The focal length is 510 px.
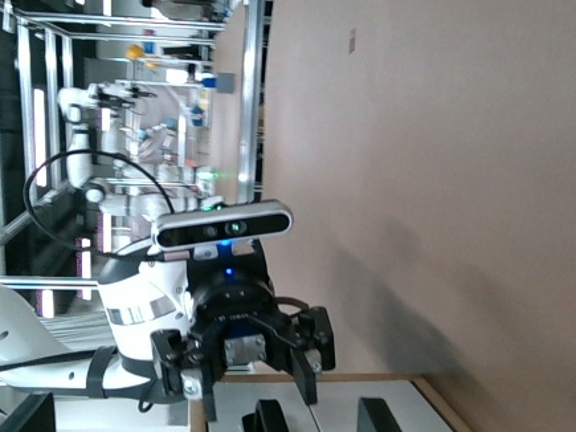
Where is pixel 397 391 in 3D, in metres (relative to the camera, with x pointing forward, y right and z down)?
(0.427, 0.089, 0.144)

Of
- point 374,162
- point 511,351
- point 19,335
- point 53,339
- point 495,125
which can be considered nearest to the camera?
point 511,351

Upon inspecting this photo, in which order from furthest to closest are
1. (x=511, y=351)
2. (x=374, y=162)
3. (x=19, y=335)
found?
(x=19, y=335) → (x=374, y=162) → (x=511, y=351)

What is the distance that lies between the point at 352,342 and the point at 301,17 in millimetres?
618

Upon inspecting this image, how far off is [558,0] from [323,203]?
0.507 meters

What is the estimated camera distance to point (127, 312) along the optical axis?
0.549m

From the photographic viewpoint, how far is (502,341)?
0.360 metres

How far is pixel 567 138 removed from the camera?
0.306 m

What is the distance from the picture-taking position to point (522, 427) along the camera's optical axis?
337 millimetres

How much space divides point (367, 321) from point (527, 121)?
1.079ft

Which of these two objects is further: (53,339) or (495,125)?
(53,339)

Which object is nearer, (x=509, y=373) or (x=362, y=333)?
(x=509, y=373)

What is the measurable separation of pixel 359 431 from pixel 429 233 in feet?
1.111

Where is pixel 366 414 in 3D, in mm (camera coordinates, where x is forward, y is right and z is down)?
(138, 21, 53)

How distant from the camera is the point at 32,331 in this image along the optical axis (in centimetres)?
67.2

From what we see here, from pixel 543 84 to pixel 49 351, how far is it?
0.652m

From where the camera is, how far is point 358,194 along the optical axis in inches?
25.60

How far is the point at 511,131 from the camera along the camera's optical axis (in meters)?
0.356

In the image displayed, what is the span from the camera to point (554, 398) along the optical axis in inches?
12.22

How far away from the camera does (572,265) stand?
0.299 m

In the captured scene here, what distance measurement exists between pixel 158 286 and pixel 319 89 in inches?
17.58

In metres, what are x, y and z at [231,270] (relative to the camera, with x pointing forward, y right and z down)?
(0.395, -0.045, 0.043)

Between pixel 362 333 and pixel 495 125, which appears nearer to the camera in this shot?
pixel 495 125
